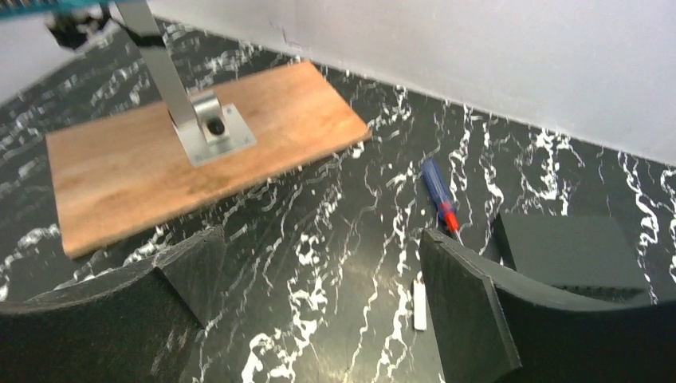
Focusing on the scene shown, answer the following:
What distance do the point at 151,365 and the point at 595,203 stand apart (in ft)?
1.955

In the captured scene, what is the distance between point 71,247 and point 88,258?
22 mm

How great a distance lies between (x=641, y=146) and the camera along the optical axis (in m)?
0.563

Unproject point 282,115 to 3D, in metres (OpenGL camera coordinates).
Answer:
(-0.091, 0.129, -0.561)

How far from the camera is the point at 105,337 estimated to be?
0.235 feet

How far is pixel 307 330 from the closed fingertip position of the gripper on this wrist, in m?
0.266

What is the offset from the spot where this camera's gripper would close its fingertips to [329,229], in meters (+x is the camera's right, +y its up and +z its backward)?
(-0.004, -0.027, -0.306)

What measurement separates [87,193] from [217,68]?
0.323m

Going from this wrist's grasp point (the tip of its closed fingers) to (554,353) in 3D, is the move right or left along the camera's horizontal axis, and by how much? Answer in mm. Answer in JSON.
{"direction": "right", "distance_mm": 45}

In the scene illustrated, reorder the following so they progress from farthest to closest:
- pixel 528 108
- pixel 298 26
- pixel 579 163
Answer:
pixel 298 26
pixel 528 108
pixel 579 163

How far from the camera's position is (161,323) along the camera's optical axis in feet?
0.308

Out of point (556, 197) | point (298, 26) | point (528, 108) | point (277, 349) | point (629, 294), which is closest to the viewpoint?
point (277, 349)

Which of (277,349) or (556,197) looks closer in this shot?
(277,349)

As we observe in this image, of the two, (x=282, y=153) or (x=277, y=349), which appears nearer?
(x=277, y=349)

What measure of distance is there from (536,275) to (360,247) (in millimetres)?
211

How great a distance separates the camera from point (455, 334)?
0.345 ft

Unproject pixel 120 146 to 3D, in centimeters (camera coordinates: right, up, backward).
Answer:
(-32.0, 7.1, -50.3)

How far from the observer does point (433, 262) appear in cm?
12.8

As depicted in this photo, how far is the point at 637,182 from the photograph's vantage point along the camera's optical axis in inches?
20.98

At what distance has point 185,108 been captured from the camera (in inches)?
17.76

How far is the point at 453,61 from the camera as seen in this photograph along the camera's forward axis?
1.918ft

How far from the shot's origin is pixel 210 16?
712mm

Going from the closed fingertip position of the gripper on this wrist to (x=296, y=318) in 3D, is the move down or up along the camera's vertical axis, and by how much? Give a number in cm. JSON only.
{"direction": "down", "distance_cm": 12.1}

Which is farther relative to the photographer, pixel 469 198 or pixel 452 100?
pixel 452 100

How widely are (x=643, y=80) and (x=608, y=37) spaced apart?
87 millimetres

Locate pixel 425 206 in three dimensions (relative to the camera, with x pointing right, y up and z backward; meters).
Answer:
(0.121, -0.016, -0.485)

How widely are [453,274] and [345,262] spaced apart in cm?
33.0
